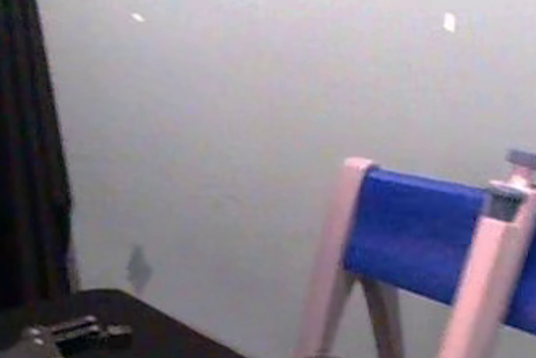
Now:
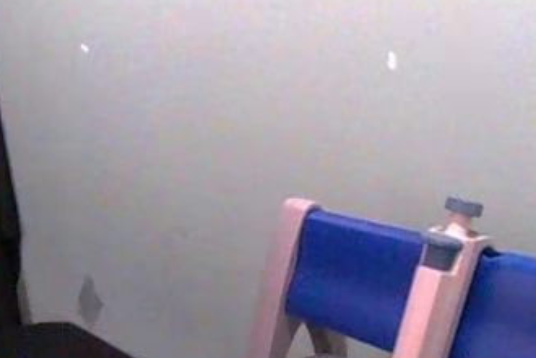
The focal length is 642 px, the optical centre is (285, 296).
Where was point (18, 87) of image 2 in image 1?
[70, 58]
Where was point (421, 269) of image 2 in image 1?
[484, 220]
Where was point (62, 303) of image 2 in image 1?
[111, 270]
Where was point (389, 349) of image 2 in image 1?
[446, 301]
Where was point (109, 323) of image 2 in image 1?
[158, 288]
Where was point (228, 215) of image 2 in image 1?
[279, 181]
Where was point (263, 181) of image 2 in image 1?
[316, 146]
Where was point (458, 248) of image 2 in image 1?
[522, 199]
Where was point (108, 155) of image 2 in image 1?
[159, 124]
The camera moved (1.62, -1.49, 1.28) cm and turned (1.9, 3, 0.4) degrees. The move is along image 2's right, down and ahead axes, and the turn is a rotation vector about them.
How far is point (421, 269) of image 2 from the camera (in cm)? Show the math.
Same point in image 1: (484, 220)
Lens distortion: small
With the camera's turn undone = (484, 220) rotated by (-1.9, -3, -0.4) degrees = (447, 241)
Parallax in y = 241 − 269 = -28 px
Pixels from centre = 241 − 296 = -55 px
Depth = (focal length × move down − pixels from centre × move ahead) ÷ parallax = (642 × (-1.49) − (-55) × 1.28) ÷ (-28) = (-956.58 − (-70.4)) ÷ (-28) = -886.18 ÷ (-28) = 31.6 cm
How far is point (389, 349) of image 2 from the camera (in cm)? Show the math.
Same point in image 1: (446, 301)
Lens distortion: small
With the camera's turn undone = (446, 301) rotated by (-1.9, -3, -0.4) degrees = (411, 321)
Parallax in y = 321 − 349 = -28 px
Pixels from centre = 321 − 296 = 25 px
Depth = (focal length × move down − pixels from centre × move ahead) ÷ parallax = (642 × (-1.49) − 25 × 1.28) ÷ (-28) = (-956.58 − 32) ÷ (-28) = -988.58 ÷ (-28) = 35.3 cm
